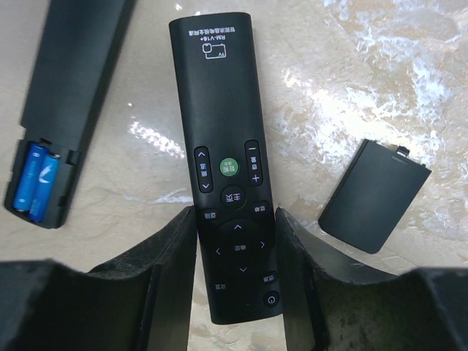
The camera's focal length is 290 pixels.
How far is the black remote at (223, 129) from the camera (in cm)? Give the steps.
Actual size ≈ 14.7 cm
Opposite edges: (209, 15), (249, 320)
Size in the image = √((249 − 209)² + (320 − 15)²) = 308 px
Distance from the camera = focal length × actual size / size in the image = 290 × 14.7 / 308 = 13.8 cm
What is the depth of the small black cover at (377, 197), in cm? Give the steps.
Actual size ≈ 3.8 cm
Opposite edges: (343, 178), (403, 213)
Size in the image = √((403 − 343)² + (213 − 178)²) = 69 px
Distance from the camera = focal length × actual size / size in the image = 290 × 3.8 / 69 = 16.0 cm
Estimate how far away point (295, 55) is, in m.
0.15
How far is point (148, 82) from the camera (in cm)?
16.0
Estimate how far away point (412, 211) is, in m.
0.16
